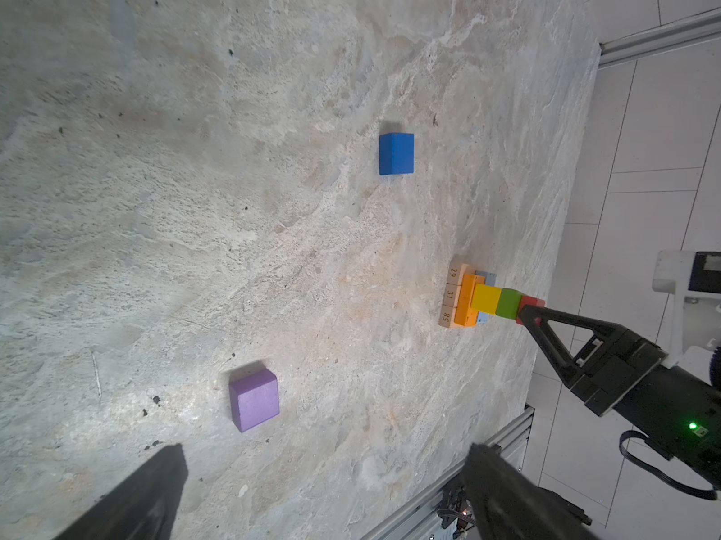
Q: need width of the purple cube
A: I'd estimate 3 cm.
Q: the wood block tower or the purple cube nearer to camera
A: Closer: the purple cube
